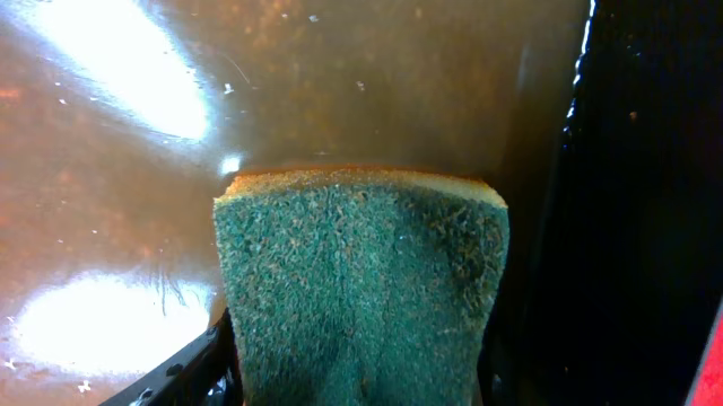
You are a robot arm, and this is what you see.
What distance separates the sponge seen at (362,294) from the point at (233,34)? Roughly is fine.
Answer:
64 millimetres.
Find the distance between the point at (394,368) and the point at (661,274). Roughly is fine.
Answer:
57 millimetres.
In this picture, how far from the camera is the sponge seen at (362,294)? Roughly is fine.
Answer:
83 millimetres.
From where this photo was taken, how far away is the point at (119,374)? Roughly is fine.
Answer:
96 millimetres.
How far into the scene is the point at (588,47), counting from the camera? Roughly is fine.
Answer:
82 millimetres.
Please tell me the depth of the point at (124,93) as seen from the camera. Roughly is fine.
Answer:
80 millimetres.
